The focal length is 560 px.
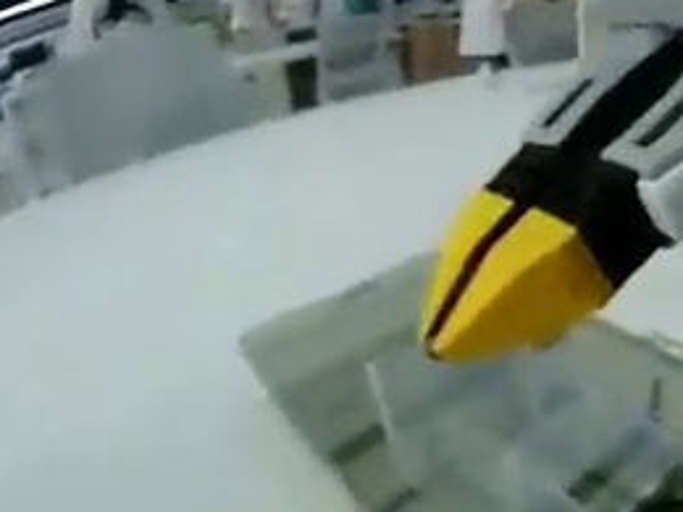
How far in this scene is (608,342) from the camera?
0.268 meters

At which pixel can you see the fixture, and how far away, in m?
(521, 468), 0.195 m

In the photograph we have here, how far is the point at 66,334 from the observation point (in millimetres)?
491

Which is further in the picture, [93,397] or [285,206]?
[285,206]

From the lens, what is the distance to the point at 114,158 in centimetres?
118.1

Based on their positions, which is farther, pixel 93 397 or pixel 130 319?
pixel 130 319

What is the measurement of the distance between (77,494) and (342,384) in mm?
190

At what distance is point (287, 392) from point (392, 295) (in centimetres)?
10.8

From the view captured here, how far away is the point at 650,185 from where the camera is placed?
0.387 ft

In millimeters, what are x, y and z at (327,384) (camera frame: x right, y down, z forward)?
(-9, 68, 296)

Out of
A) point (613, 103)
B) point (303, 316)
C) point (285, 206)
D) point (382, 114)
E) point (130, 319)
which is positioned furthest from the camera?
point (382, 114)

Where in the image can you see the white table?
(35,442)

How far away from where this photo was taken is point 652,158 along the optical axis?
0.119 metres

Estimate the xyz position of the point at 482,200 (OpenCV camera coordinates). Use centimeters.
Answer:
(4.1, -1.7, 16.2)

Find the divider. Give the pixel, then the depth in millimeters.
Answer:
(397, 410), 259 millimeters

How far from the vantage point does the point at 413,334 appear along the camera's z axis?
329 mm

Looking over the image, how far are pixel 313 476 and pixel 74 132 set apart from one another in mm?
1098

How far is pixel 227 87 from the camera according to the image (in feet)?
4.323

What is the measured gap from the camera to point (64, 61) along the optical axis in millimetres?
1088

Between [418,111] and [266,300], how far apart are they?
693 mm
